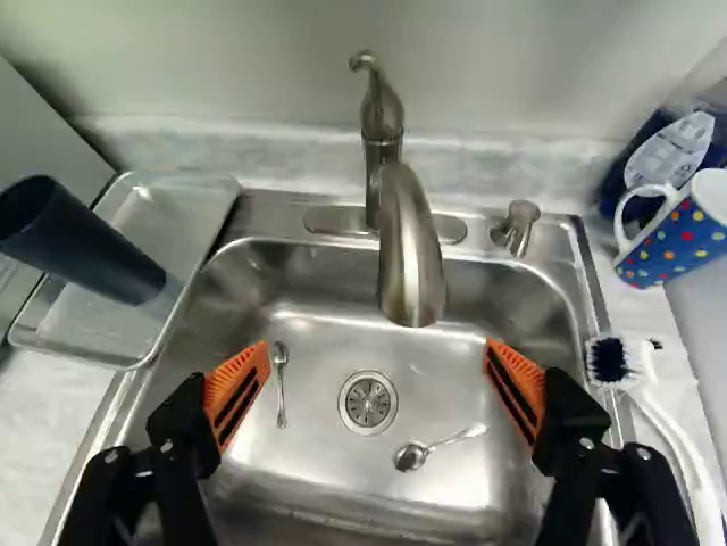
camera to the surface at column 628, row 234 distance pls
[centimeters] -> 38 centimeters
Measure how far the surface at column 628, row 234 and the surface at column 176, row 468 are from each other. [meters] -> 0.54 meters
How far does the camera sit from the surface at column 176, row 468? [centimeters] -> 10 centimeters
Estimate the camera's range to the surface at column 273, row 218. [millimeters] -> 449 millimeters
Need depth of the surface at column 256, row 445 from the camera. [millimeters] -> 488 millimeters
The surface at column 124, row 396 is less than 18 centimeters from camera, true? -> no
